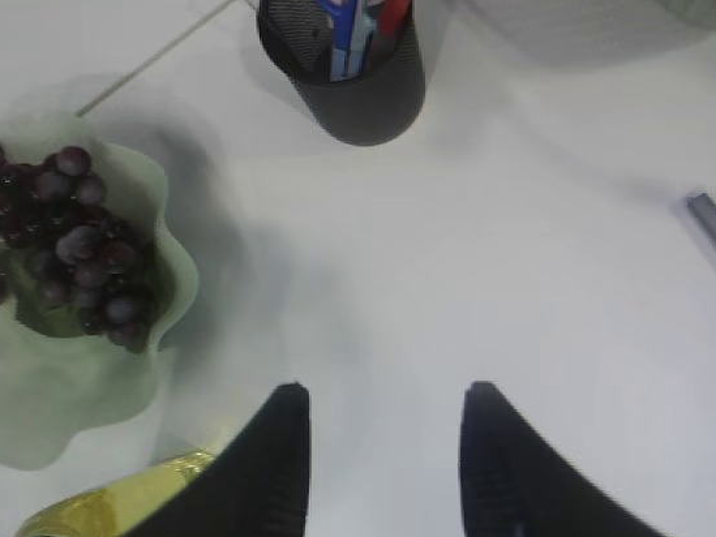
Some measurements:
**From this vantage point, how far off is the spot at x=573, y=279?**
roughly 39.5 centimeters

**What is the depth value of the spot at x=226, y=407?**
roughly 42.4 centimeters

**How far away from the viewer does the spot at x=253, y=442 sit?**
roughly 9.5 centimeters

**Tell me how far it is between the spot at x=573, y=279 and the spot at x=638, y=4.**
roughly 18.5 centimeters

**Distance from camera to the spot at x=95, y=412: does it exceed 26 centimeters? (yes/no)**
yes

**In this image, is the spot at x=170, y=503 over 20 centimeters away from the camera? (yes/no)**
no

